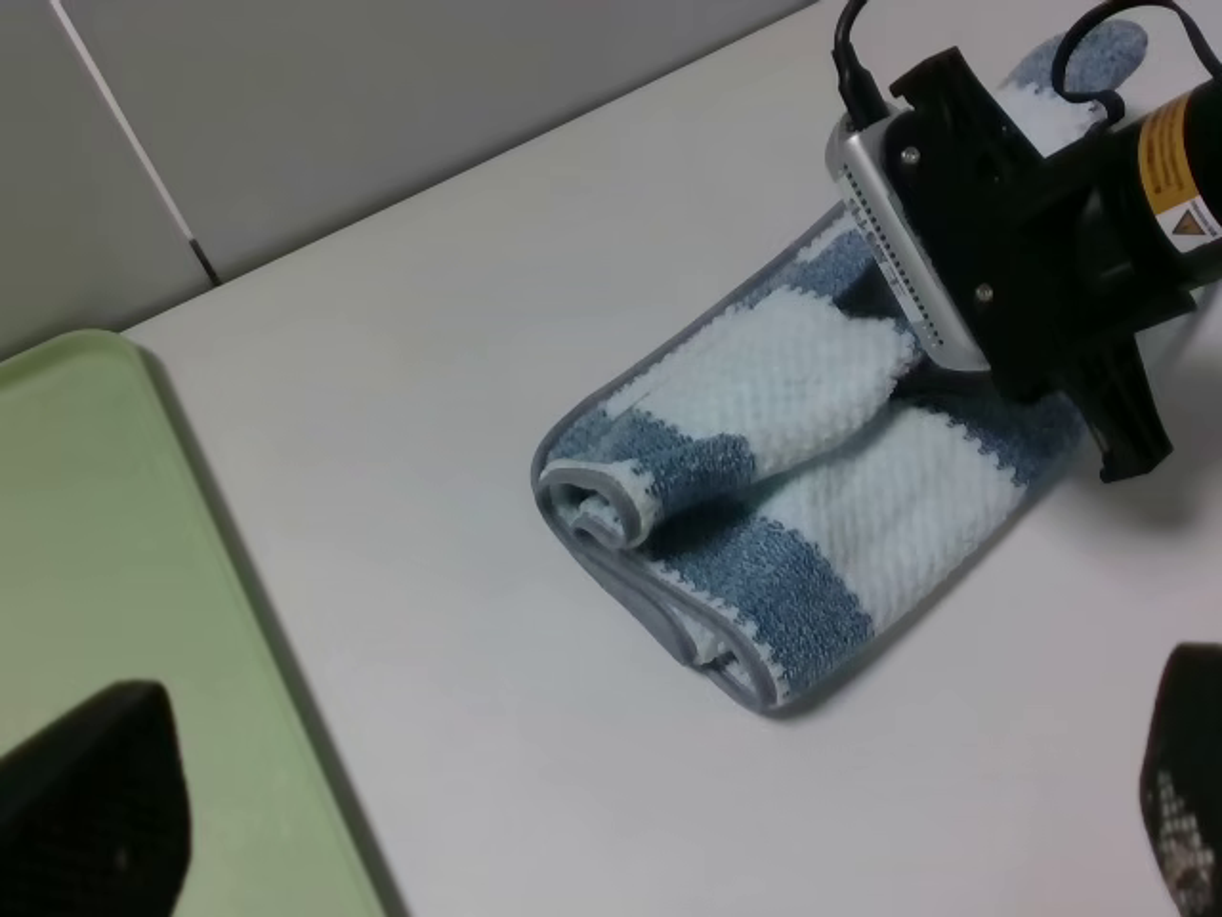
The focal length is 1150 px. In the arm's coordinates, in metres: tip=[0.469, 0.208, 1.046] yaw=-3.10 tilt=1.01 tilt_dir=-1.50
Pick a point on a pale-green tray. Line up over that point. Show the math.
Pale-green tray: pixel (115, 575)
Going straight down, the gripper lands: below the image
Gap right in the image ≈ -0.234 m
Gap up in the image ≈ 0.200 m
Image right, in the arm's axes = (cos(yaw), sin(yaw)) = (cos(-3.10), sin(-3.10)) = (-0.999, -0.042)
Image up, in the arm's axes = (-sin(yaw), cos(yaw)) = (0.042, -0.999)
Move = gap right × image right + gap up × image up = -0.234 × (-0.999, -0.042) + 0.200 × (0.042, -0.999) = (0.242, -0.190) m
Target = tip + move = (0.469, 0.208) + (0.242, -0.190) = (0.711, 0.018) m
Length of the move = √(0.242² + (-0.190)²) = 0.308 m
Lined up to begin with (within 0.02 m)? 0.308 ≥ 0.02, so no
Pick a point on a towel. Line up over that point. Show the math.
Towel: pixel (802, 518)
Going straight down, the gripper lands: below the image
Gap right in the image ≈ 0.055 m
Gap up in the image ≈ 0.189 m
Image right, in the arm's axes = (cos(yaw), sin(yaw)) = (cos(-3.10), sin(-3.10)) = (-0.999, -0.042)
Image up, in the arm's axes = (-sin(yaw), cos(yaw)) = (0.042, -0.999)
Move = gap right × image right + gap up × image up = 0.055 × (-0.999, -0.042) + 0.189 × (0.042, -0.999) = (-0.047, -0.191) m
Target = tip + move = (0.469, 0.208) + (-0.047, -0.191) = (0.422, 0.017) m
Length of the move = √((-0.047)² + (-0.191)²) = 0.197 m
Lined up to begin with (within 0.02 m)? 0.197 ≥ 0.02, so no
